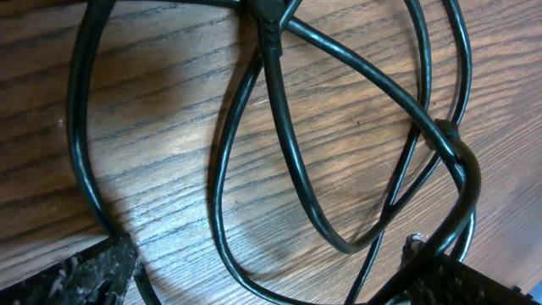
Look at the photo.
Query: How far into the scene is the spot at [392, 263], counting from the camera? A rough figure will do.
Result: 20 centimetres.
Query: nearer the camera? the tight crossing at [445, 139] or the spot at [415, 130]
Result: The tight crossing at [445, 139].
Query: Please compare the spot at [58, 72] and the spot at [378, 191] and say which is nearer to the camera.
Result: The spot at [58, 72].
